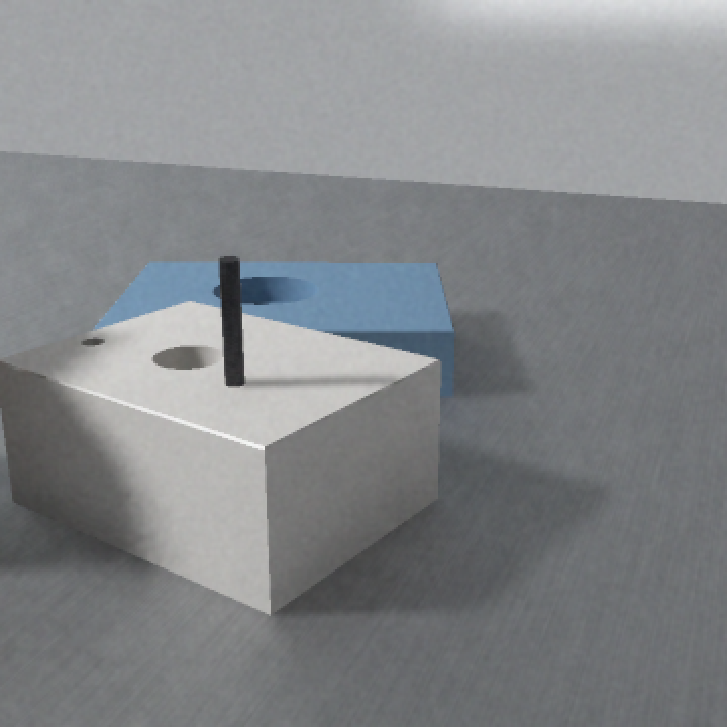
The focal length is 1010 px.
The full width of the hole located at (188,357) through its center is 17 mm.
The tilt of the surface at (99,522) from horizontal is 90°.
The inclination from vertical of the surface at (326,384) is 90°.
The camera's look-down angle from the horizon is 20°.
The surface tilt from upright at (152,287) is 90°.
